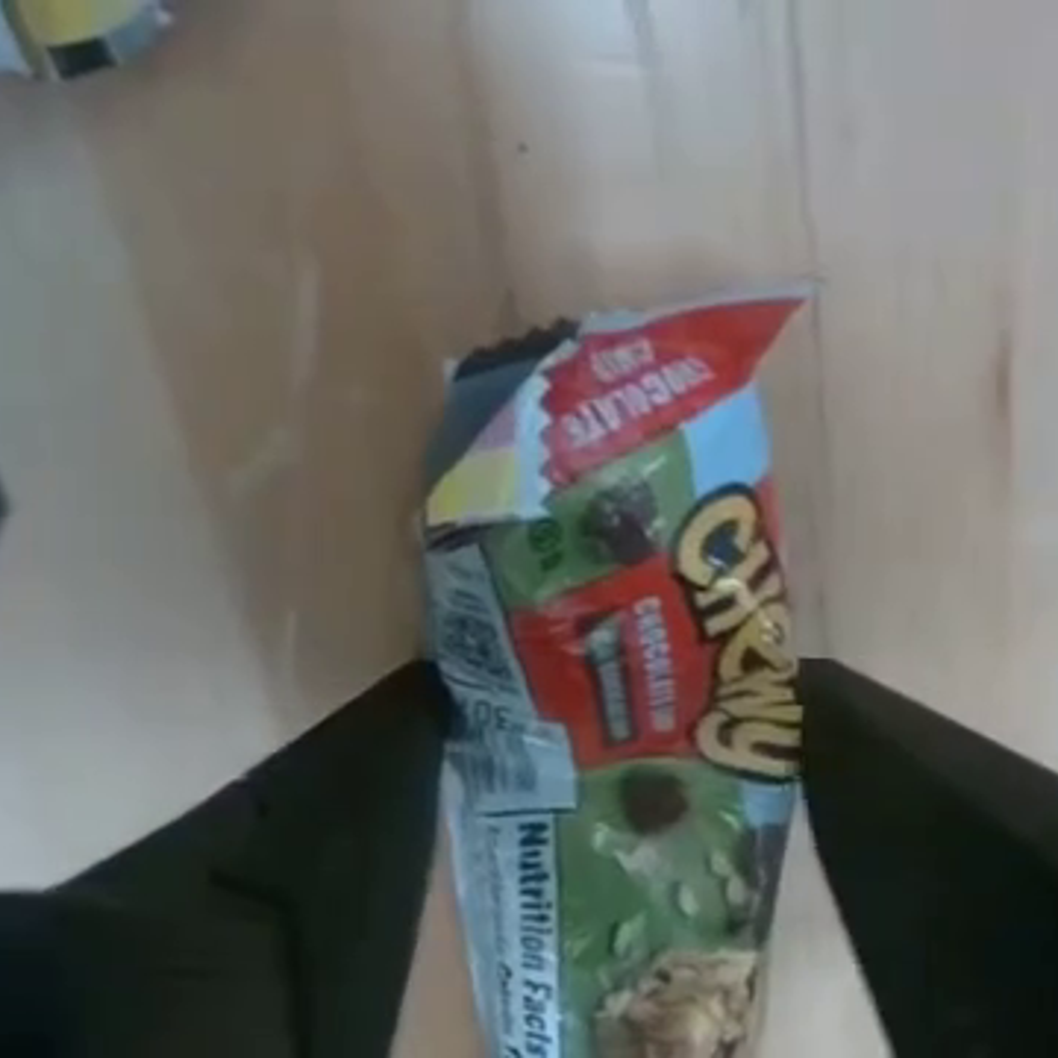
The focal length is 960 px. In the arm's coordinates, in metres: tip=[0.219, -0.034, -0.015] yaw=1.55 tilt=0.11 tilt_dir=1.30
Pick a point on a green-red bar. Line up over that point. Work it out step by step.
Green-red bar: pixel (612, 768)
Spot straight below the gripper: (623, 697)
Offset right in the image ~ -0.004 m
Offset up in the image ~ 0.001 m
Image right, in the arm's axes = (cos(yaw), sin(yaw)) = (cos(1.55), sin(1.55)) = (0.021, 1.000)
Image up, in the arm's axes = (-sin(yaw), cos(yaw)) = (-1.000, 0.021)
Move = offset right * image right + offset up * image up = -0.004 * (0.021, 1.000) + 0.001 * (-1.000, 0.021) = (-0.001, -0.004) m
Goal = tip + move = (0.219, -0.034) + (-0.001, -0.004) = (0.218, -0.038) m
Length of the move = sqrt((-0.001)**2 + (-0.004)**2) = 0.004 m
Lined up before the move (within 0.02 m)? 0.004 < 0.02, so yes
